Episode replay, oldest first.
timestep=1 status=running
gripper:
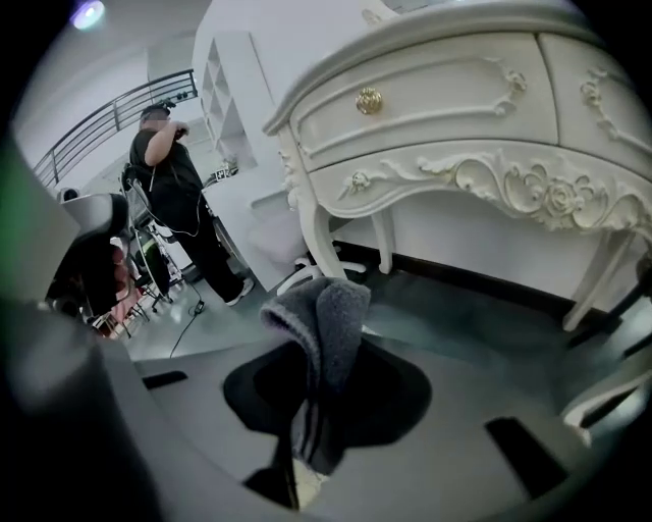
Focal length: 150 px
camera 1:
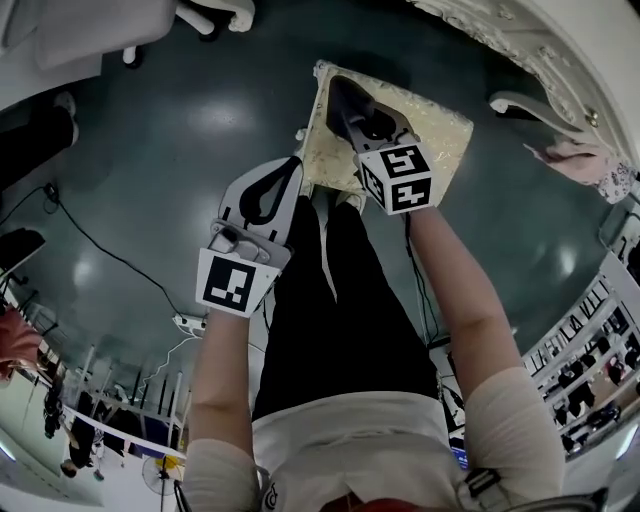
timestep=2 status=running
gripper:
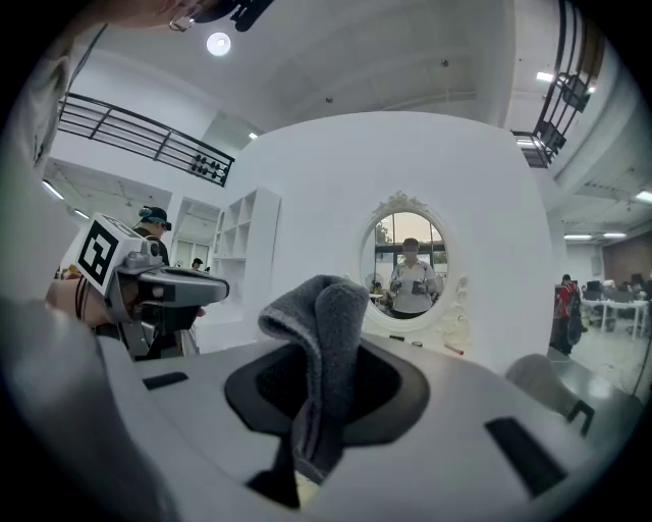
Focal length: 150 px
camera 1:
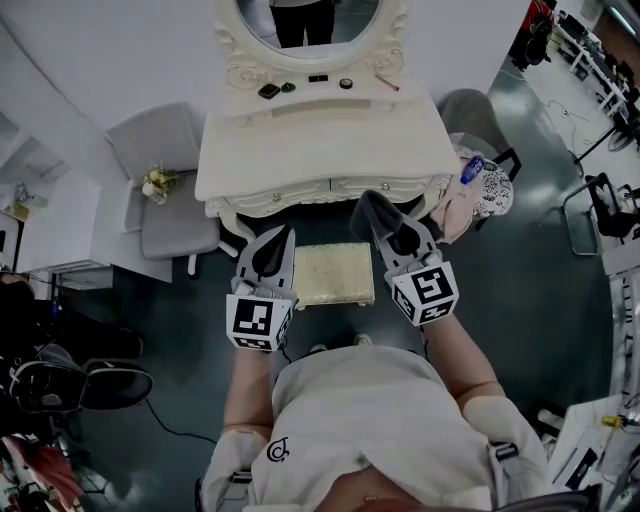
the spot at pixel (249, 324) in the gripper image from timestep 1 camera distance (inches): 33.2
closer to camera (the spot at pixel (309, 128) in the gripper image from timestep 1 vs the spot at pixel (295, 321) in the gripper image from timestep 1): spot at pixel (295, 321) in the gripper image from timestep 1
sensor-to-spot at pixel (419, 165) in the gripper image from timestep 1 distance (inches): 6.0
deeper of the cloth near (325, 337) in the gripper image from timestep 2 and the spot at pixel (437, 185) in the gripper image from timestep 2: spot at pixel (437, 185) in the gripper image from timestep 2
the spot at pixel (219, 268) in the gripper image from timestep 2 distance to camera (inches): 58.6
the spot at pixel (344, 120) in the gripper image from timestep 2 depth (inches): 43.8
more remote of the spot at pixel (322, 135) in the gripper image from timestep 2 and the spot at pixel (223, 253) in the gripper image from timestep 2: spot at pixel (223, 253) in the gripper image from timestep 2
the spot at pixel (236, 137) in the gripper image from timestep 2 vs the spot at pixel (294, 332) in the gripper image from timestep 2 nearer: spot at pixel (294, 332) in the gripper image from timestep 2
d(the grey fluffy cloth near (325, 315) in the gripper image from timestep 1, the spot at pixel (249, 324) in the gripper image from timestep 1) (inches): 39.0
